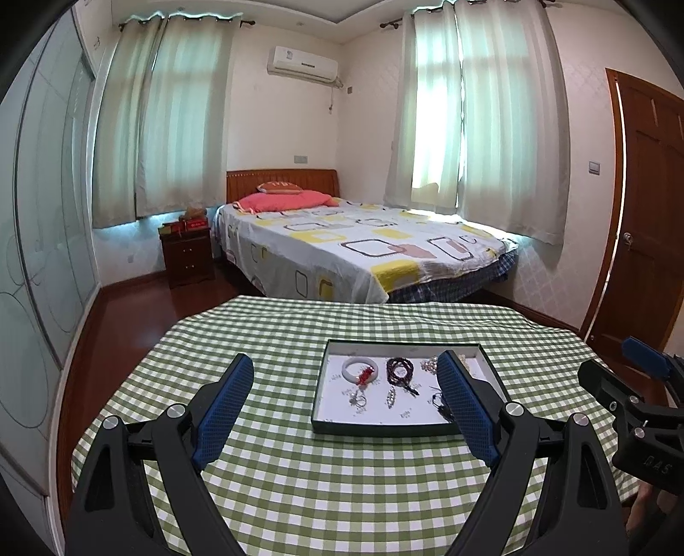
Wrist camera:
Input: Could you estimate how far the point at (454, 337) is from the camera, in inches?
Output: Around 23.3 inches.
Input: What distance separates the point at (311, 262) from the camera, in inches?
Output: Around 41.2 inches.
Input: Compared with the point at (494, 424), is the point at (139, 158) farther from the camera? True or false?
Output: true
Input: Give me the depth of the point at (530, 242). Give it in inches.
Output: The depth is 60.8 inches.
